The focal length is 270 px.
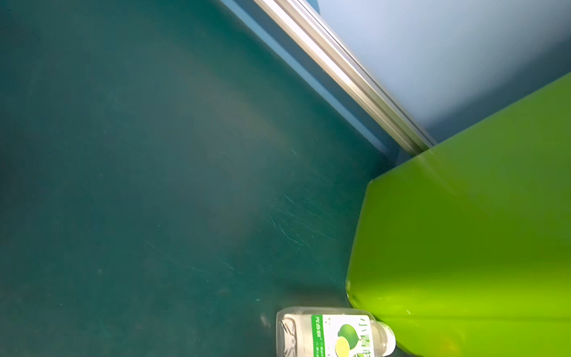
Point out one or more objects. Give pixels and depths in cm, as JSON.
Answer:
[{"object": "lime-labelled bottle", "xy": [332, 342], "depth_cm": 27.6}, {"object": "bin", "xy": [521, 221], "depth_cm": 26.0}]

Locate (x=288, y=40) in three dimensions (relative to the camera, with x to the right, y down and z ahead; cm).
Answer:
(0.0, -18.6, 42.5)

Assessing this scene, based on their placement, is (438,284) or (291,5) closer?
(438,284)

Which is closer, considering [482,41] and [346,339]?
[346,339]

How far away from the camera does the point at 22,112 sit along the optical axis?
0.209 meters

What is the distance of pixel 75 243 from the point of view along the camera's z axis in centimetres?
19.9

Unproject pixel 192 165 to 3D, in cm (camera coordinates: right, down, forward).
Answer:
(-10.3, -1.2, 28.9)

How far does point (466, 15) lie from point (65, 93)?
1.469ft

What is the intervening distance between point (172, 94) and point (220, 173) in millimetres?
98

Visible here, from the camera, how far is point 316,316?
0.903ft

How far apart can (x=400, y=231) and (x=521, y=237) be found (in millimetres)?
120

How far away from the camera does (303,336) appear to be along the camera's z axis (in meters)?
0.257

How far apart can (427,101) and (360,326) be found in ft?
1.099

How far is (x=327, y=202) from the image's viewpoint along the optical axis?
404 mm

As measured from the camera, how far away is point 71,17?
26.4 cm

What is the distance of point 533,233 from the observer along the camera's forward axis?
0.247 meters

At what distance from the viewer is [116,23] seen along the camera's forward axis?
29.2 centimetres
